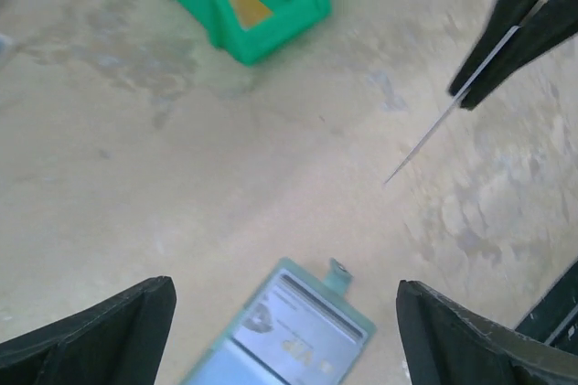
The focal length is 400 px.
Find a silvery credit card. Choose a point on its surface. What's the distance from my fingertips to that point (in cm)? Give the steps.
Where the fingertips would meet: pixel (284, 286), depth ≈ 14.8 cm
Silvery credit card: pixel (294, 333), depth ≈ 32.5 cm
Ahead = object depth - fingertip depth = 32.5 - 14.8 = 17.7 cm
Right of the fingertips ≈ 0.0 cm
Down from the fingertips ≈ 6.8 cm
Distance = √(ahead² + right² + down²) = √(17.7² + 0.0² + 6.8²) = 19.0 cm
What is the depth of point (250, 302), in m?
0.343
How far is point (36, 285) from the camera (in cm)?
32.4
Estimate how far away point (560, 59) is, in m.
0.491
